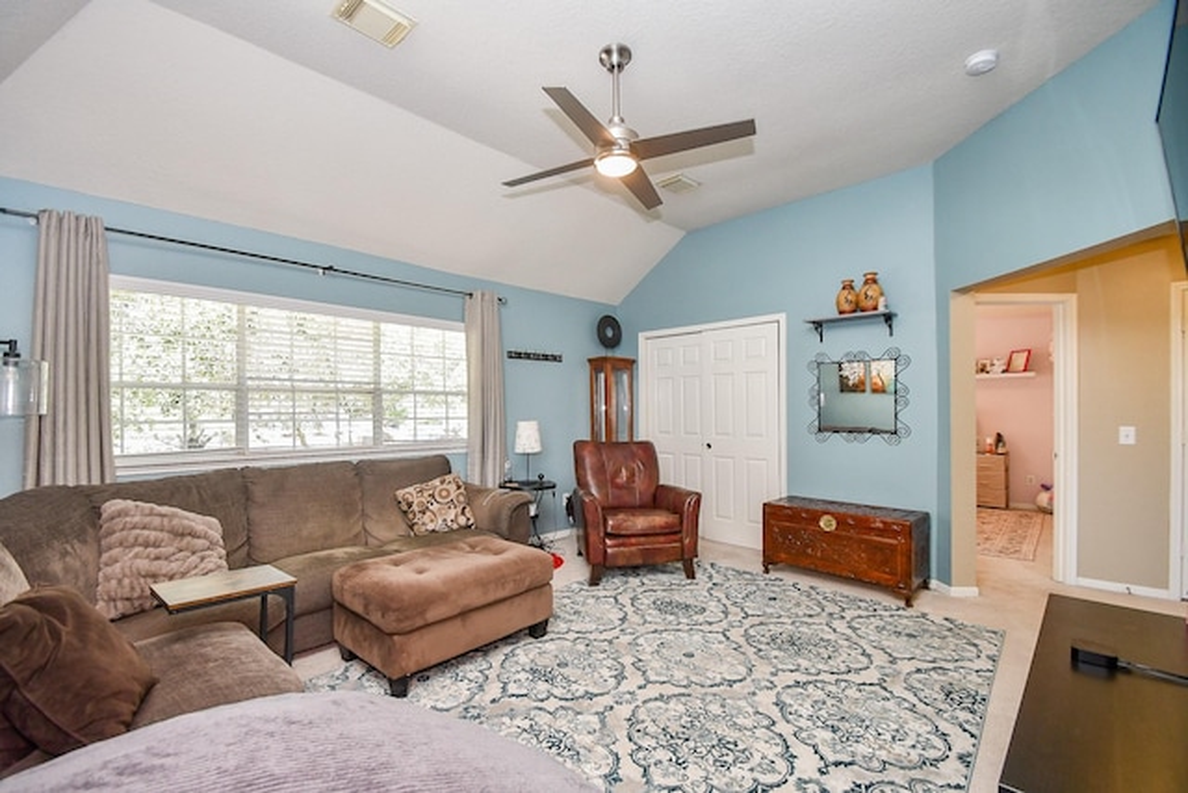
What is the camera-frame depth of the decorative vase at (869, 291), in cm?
388.9
